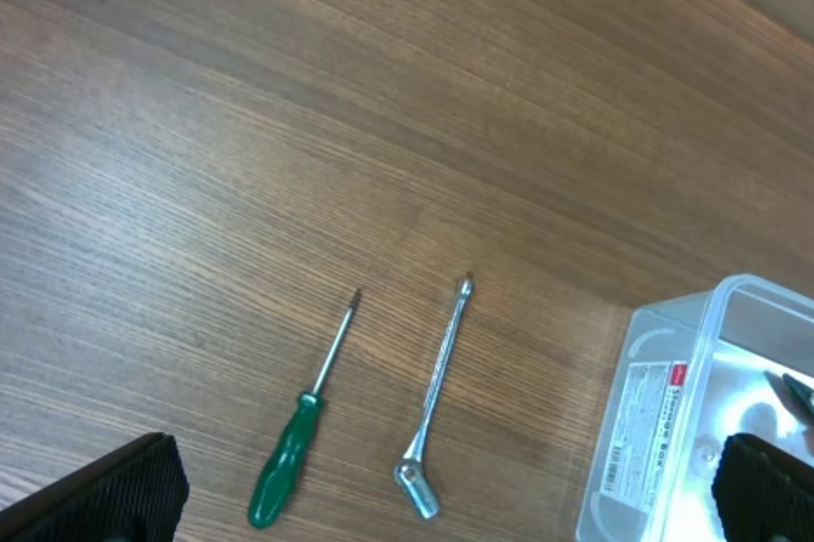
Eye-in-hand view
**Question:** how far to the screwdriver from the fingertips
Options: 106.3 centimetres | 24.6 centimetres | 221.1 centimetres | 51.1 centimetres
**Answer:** 24.6 centimetres

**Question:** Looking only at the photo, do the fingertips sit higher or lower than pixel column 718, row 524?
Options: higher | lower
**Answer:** higher

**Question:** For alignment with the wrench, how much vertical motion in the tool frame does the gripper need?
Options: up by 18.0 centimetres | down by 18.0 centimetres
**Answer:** down by 18.0 centimetres

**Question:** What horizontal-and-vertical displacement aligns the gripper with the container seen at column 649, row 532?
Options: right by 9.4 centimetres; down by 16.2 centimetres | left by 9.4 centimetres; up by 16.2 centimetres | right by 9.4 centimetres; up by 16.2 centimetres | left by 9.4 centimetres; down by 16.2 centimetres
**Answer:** right by 9.4 centimetres; down by 16.2 centimetres

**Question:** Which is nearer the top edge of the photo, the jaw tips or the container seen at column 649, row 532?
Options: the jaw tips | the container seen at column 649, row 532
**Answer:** the jaw tips

